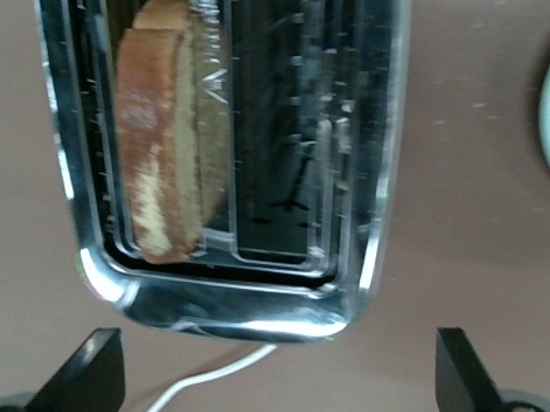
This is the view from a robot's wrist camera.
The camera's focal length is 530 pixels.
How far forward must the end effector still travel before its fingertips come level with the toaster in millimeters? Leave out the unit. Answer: 61
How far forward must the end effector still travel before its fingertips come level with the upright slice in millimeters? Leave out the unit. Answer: 22
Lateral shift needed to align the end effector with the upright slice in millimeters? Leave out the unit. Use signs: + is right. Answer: -41
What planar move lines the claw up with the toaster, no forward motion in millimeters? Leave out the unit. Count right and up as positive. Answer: [-31, 85]
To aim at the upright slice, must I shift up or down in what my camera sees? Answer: up
